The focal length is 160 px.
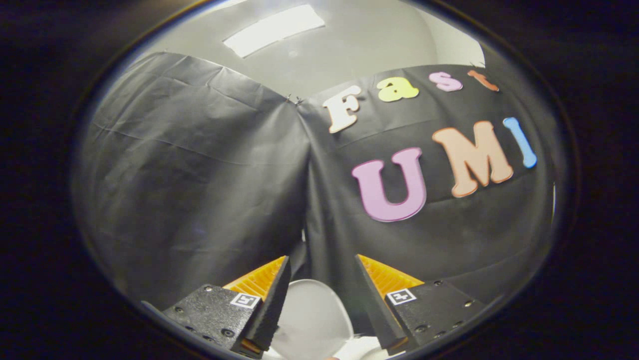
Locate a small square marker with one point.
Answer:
(244, 300)

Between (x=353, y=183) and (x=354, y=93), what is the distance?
2.332ft

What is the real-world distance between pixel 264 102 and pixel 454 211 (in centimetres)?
122.9

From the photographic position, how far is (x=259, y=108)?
0.828 m

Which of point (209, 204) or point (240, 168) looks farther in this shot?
point (240, 168)

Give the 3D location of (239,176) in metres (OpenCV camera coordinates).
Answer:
(-0.343, -0.033, 0.592)

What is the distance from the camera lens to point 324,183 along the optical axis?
79.7 cm

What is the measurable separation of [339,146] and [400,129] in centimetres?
33.5

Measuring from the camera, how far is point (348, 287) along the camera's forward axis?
0.582 meters

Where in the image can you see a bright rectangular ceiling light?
(273,29)

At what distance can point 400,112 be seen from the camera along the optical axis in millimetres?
683

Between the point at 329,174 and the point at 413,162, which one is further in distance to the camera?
the point at 329,174

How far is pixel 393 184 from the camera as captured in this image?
0.627 m

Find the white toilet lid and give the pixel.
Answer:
(312, 317)

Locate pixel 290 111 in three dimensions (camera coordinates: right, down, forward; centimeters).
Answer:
(-25.2, -61.6, 107.0)

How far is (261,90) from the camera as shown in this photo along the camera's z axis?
88.5 cm

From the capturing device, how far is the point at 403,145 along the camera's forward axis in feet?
2.096

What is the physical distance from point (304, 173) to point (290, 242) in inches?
15.76

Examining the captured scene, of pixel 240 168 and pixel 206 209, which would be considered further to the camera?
pixel 240 168

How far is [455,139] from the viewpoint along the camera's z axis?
1.631ft
